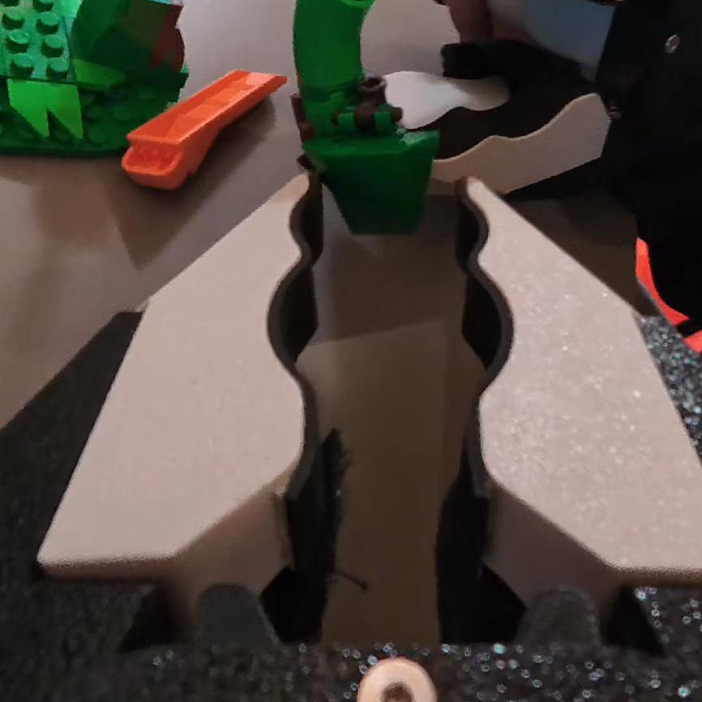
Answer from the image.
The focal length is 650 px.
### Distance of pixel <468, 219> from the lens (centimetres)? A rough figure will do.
Depth: 12 centimetres.

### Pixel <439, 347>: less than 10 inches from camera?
yep

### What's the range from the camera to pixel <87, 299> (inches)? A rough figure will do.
Its depth is about 6 inches.

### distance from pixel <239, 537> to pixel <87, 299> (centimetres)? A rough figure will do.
That's roughly 11 centimetres.

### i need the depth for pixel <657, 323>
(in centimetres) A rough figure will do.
Roughly 9 centimetres from the viewpoint.

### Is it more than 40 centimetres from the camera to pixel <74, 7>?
nope

